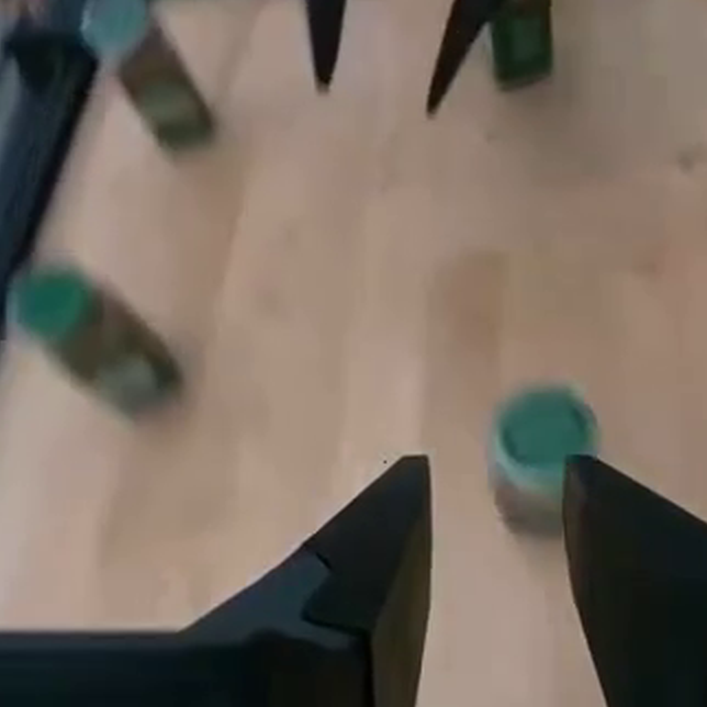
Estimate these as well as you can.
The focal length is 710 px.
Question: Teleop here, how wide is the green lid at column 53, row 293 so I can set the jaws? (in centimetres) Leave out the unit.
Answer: 3.9

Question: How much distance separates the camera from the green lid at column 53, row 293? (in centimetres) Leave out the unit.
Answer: 36.0

